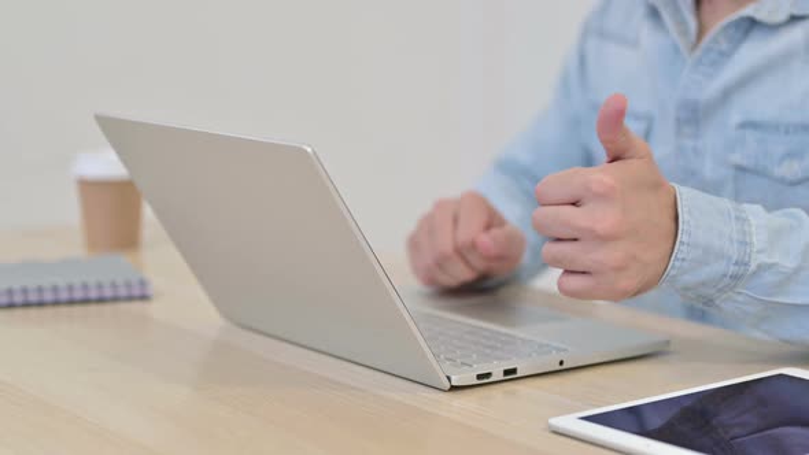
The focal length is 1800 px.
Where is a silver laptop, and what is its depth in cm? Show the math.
Position in the image: (331, 267)
Endpoints: (96, 119), (656, 350)
Size in the image = √((656 - 96)² + (350 - 119)²) = 606 px
Physical size ≈ 41.9 cm
Depth = focal length · physical size / size in the image = 1800 · 41.9 / 606 = 124.5 cm
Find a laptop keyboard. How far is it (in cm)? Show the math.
Position in the image: (476, 343)
Endpoints: (421, 332), (566, 350)
Size in the image = √((566 - 421)² + (350 - 332)²) = 146 px
Physical size ≈ 10.3 cm
Depth = focal length · physical size / size in the image = 1800 · 10.3 / 146 = 127.0 cm
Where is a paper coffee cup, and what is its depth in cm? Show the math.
Position in the image: (107, 203)
Endpoints: (95, 152), (119, 250)
Size in the image = √((119 - 95)² + (250 - 152)²) = 101 px
Physical size ≈ 10.0 cm
Depth = focal length · physical size / size in the image = 1800 · 10.0 / 101 = 178.2 cm
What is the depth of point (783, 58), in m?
1.482
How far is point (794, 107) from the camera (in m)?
1.481
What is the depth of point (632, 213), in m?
1.185
